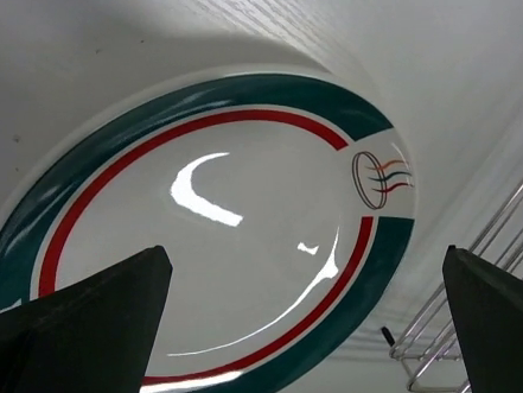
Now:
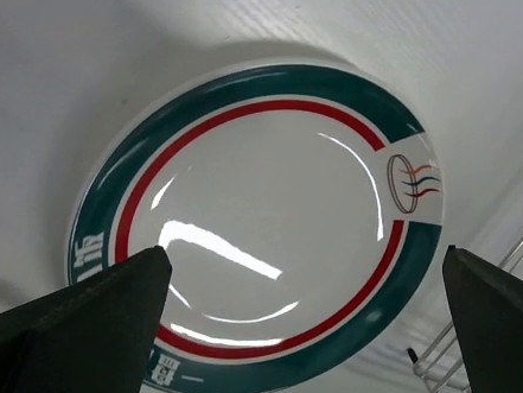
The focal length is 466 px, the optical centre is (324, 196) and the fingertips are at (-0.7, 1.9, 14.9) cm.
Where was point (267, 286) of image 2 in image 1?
[229, 306]
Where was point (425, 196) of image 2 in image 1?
[395, 191]
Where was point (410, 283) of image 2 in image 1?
[384, 275]
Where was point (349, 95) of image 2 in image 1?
[305, 99]
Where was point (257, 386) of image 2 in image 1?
out of view
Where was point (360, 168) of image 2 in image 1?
[323, 169]
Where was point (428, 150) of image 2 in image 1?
[397, 145]
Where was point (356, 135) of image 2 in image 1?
[316, 138]
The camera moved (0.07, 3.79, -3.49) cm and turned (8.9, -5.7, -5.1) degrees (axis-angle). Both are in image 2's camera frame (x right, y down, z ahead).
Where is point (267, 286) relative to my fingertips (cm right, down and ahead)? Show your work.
In image 1: (229, 306)
Lens distortion: small
With the camera's turn undone = (229, 306) rotated by (-8.9, 5.7, 5.1) degrees = (260, 376)
Parallax in y = 376 - 286 = 90 px
Pixels from centre = 376 - 196 = 180 px
Depth = (focal length * move down - pixels from centre * move ahead) / parallax = (466 * 3.79 - 180 * (-3.49)) / 90 = (1766.14 - (-628.2)) / 90 = 2394.34 / 90 = 26.6 cm
Right of the camera = (x - centre x) * depth / focal length = (267 - 324) * 26.6 / 466 = -3.3 cm
Down from the camera = (y - centre y) * depth / focal length = (286 - 196) * 26.6 / 466 = 5.1 cm
From the fingertips = (right, down, depth) - fingertips = (-3.3, 5.1, 26.6) - (-0.7, 1.9, 14.9) = (-2.6, 3.2, 11.7) cm
Between the fingers? no
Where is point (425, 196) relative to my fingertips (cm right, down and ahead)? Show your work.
In image 1: (395, 191)
Lens distortion: small
With the camera's turn undone = (395, 191) rotated by (-8.9, 5.7, 5.1) degrees = (441, 273)
Parallax in y = 273 - 196 = 77 px
Pixels from centre = 273 - 196 = 77 px
Depth = (focal length * move down - pixels from centre * move ahead) / parallax = (466 * 3.79 - 77 * (-3.49)) / 77 = (1766.14 - (-268.73)) / 77 = 2034.87 / 77 = 26.4 cm
Right of the camera = (x - centre x) * depth / focal length = (425 - 324) * 26.4 / 466 = 5.7 cm
Down from the camera = (y - centre y) * depth / focal length = (196 - 196) * 26.4 / 466 = 0.0 cm
From the fingertips = (right, down, depth) - fingertips = (5.7, 0.0, 26.4) - (-0.7, 1.9, 14.9) = (6.4, -1.9, 11.5) cm
Between the fingers? no
